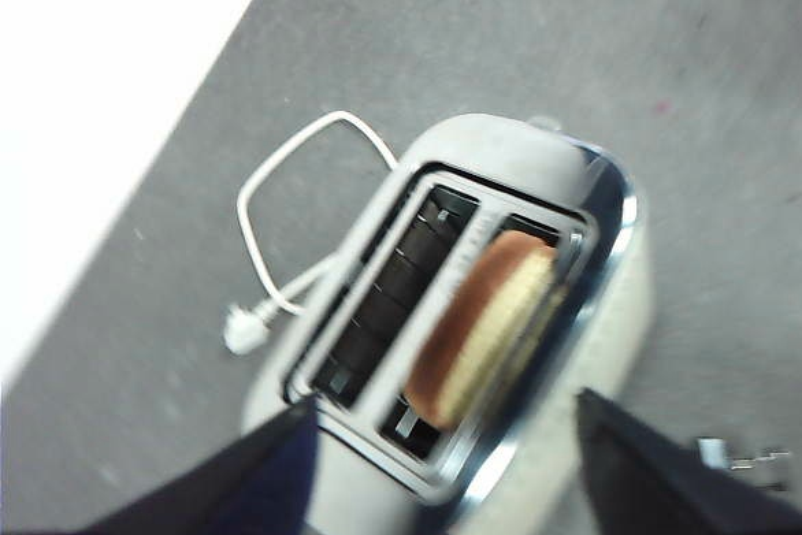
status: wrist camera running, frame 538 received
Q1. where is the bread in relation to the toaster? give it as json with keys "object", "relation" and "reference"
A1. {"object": "bread", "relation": "in", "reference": "right-hand slot of the toaster"}

Q2. how should the end effector move to reach the spot at (746, 460), relative to itself
In meters, please. Answer in JSON. Use signs: + is right and down and forward.
A2. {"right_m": 0.20, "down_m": 0.19, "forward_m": 0.24}

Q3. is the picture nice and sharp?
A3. no, it's fairly blurry, especially toward the edges.

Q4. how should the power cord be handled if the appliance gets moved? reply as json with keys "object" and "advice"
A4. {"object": "power cord", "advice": "keep it clear of the gripper and don't drag or lift the appliance by it"}

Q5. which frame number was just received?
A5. frame 538

